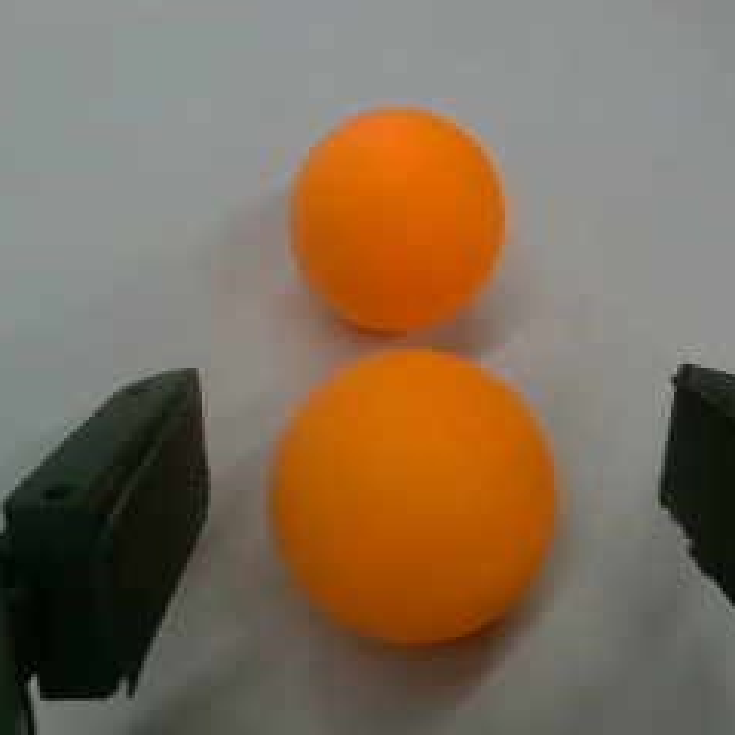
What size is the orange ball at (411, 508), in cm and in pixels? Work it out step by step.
True span ≈ 3.8 cm
Edge pixels: (411, 350), (411, 641)
Apparent span = 641 - 350 = 291 px
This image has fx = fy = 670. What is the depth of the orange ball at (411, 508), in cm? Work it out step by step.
Distance = focal length * true span / apparent span = 670 * 3.8 / 291 = 8.7 cm
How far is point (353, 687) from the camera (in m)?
0.101
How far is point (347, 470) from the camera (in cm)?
8.1
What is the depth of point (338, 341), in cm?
13.4
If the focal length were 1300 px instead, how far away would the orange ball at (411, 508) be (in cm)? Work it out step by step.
Distance = focal length * true span / apparent span = 1300 * 3.8 / 291 = 17.0 cm
